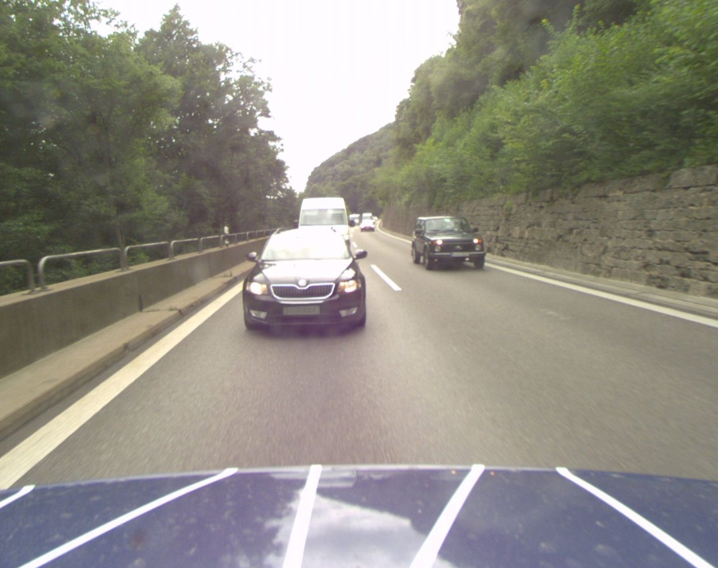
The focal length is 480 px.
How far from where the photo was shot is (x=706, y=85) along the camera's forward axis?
342 inches

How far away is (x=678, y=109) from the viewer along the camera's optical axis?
9239mm

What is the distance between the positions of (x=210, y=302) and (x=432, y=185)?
78.1ft

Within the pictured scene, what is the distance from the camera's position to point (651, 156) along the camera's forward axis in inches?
411

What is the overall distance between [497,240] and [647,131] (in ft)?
27.8

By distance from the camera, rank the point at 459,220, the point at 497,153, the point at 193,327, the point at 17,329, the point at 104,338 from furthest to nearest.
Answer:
the point at 459,220, the point at 497,153, the point at 193,327, the point at 104,338, the point at 17,329

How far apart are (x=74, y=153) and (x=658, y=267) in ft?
63.2

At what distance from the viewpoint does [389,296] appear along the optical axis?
1092cm

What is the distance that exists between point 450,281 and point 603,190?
4.26 meters

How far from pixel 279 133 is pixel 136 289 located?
34.1 m

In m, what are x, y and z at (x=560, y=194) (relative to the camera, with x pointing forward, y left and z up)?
(14.18, -5.71, 2.63)

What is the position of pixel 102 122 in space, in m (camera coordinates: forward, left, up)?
(18.19, 10.56, 6.62)

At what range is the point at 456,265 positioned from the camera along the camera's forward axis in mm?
17197

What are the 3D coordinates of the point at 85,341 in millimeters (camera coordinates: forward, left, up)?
(6078, 3592, -735)

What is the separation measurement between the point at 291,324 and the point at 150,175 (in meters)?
21.4

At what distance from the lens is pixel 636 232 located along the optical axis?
1041cm

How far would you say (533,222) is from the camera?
1541 centimetres

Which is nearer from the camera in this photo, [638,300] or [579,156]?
[638,300]

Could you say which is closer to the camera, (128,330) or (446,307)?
(128,330)

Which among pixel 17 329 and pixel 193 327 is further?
pixel 193 327

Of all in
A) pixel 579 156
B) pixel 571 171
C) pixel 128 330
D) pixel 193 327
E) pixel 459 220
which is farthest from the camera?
pixel 459 220

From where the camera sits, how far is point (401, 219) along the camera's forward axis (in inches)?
1936

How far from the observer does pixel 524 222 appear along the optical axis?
639 inches
